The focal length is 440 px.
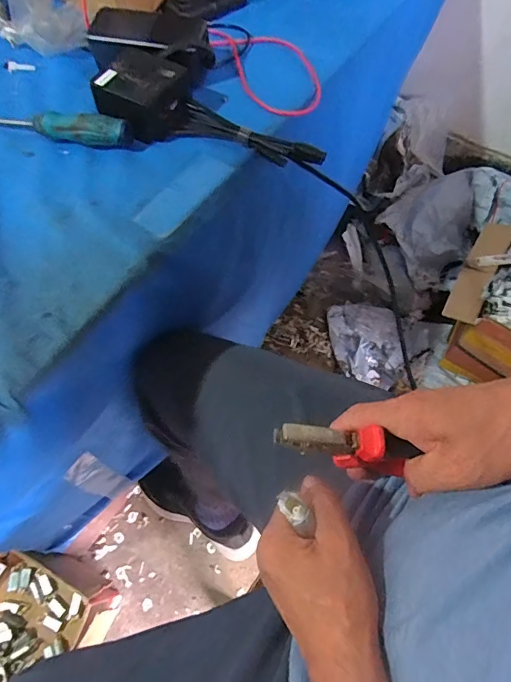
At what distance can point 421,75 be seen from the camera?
897mm

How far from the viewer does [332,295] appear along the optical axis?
1113mm

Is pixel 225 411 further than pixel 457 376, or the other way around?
pixel 457 376

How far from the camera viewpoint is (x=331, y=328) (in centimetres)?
107.6

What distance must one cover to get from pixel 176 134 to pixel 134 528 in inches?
29.44

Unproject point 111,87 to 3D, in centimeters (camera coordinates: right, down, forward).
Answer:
(-14.5, -25.6, 44.8)

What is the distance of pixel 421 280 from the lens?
103.2 cm

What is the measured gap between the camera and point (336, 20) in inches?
25.92

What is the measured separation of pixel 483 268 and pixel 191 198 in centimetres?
69.8

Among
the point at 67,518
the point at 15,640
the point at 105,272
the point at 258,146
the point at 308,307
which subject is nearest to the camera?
the point at 105,272

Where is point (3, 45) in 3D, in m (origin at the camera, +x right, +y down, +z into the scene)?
(-0.315, -0.370, 0.556)

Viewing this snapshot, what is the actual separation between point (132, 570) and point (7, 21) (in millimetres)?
893

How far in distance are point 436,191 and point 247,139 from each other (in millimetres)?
674

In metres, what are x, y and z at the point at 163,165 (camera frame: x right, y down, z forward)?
(-0.095, -0.181, 0.458)

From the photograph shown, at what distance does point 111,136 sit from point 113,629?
815 millimetres

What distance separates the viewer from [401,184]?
97.7 centimetres

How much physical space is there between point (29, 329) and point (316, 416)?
272mm

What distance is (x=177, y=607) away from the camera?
0.826 m

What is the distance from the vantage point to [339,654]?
10.03 inches

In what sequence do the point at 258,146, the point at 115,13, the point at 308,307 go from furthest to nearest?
1. the point at 308,307
2. the point at 115,13
3. the point at 258,146

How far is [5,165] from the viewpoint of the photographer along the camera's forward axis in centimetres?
45.9

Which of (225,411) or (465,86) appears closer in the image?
(225,411)

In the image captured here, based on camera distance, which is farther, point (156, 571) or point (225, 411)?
point (156, 571)
